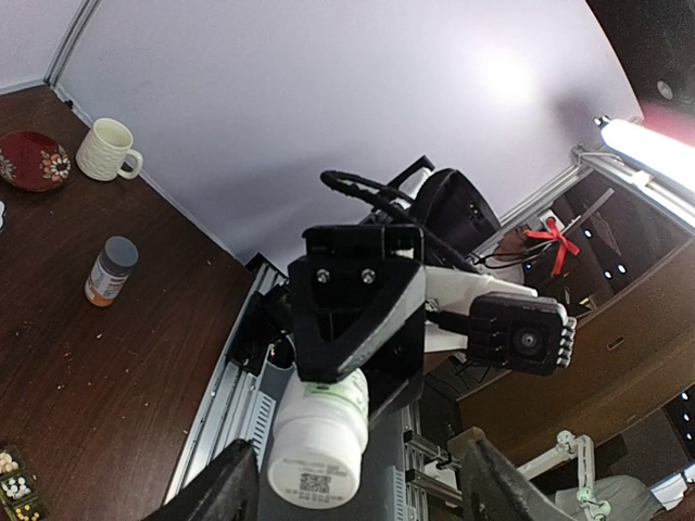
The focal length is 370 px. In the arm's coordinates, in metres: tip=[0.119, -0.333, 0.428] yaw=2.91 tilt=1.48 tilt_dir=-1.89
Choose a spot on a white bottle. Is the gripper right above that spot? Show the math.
White bottle: pixel (321, 423)
Spot straight below the gripper: (361, 460)
Offset right in the picture ≈ -0.015 m
Offset up in the picture ≈ 0.007 m
Picture right, in the arm's axes = (cos(yaw), sin(yaw)) = (cos(2.91), sin(2.91)) = (-0.973, 0.230)
Picture up, in the arm's axes = (-sin(yaw), cos(yaw)) = (-0.230, -0.973)
Move = offset right × picture right + offset up × picture up = -0.015 × (-0.973, 0.230) + 0.007 × (-0.230, -0.973) = (0.013, -0.010) m
New position = tip + move = (0.119, -0.333) + (0.013, -0.010) = (0.132, -0.343) m
Distance to move = √(0.013² + (-0.010)²) = 0.016 m
Lined up (within 0.02 m)? 0.016 < 0.02, so yes
